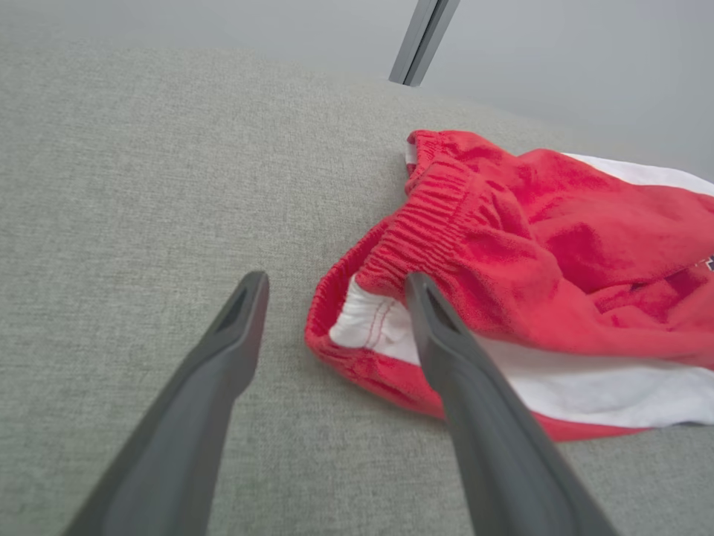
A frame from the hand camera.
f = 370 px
Operator: Tell me the distance from the camera to pixel (219, 251). Use a full sentence.
Robot: From the viewpoint of this photo, pixel (219, 251) is 6.6 in away.
Operator: From this vantage point, how far off is pixel (332, 374)? Tell me briefly.
Robot: The distance from the camera to pixel (332, 374) is 5.9 in.
Operator: Give me the depth of pixel (400, 222). Tell me briefly.
Robot: Pixel (400, 222) lies at roughly 4.6 in from the camera.
Operator: From where this photo was taken, how far away is pixel (500, 401)? Tell me briefly.
Robot: Pixel (500, 401) sits 2.6 in from the camera.
Operator: Am I right that pixel (15, 508) is closer to the camera than pixel (181, 225), or not? Return a boolean.
Robot: True
Operator: Could you estimate how far pixel (424, 124) is from the camera? Tell me briefly.
Robot: The range from the camera to pixel (424, 124) is 11.8 in.
Operator: how far is it pixel (424, 124) to pixel (181, 225)
Tell me briefly.
Robot: Between pixel (424, 124) and pixel (181, 225), the distance is 8.5 in.
